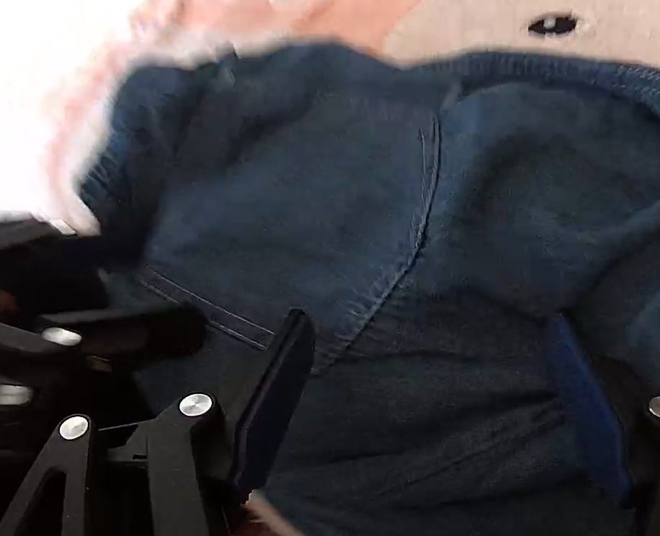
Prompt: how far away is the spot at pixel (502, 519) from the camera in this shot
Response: I'd say 0.096 metres.

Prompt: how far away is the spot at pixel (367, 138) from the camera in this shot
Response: I'd say 0.157 metres.

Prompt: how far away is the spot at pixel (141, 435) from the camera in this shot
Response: I'd say 0.080 metres.

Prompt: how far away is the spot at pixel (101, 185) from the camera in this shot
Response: I'd say 0.181 metres.

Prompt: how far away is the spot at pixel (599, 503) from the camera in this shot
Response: I'd say 0.086 metres.

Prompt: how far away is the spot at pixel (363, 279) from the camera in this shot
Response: I'd say 0.135 metres.

